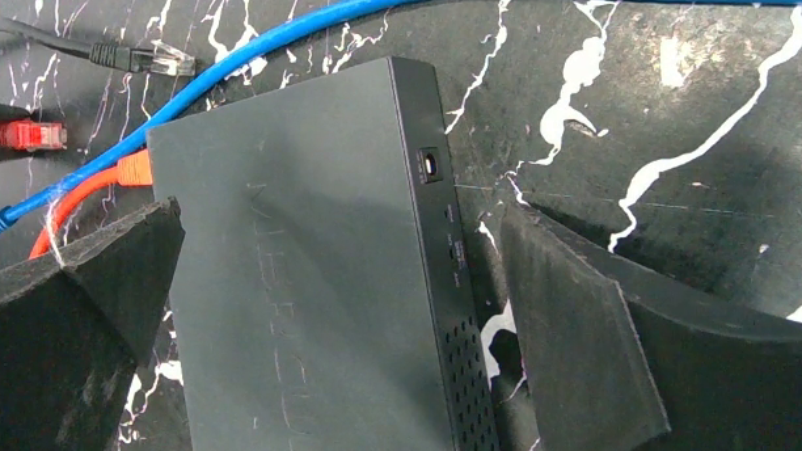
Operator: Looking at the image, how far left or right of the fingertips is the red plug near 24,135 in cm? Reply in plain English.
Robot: The lateral shift required before the jaws line up with the red plug near 24,135 is 15 cm left.
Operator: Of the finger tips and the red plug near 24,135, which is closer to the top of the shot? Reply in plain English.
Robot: The red plug near 24,135 is nearer the top of the shot than the finger tips.
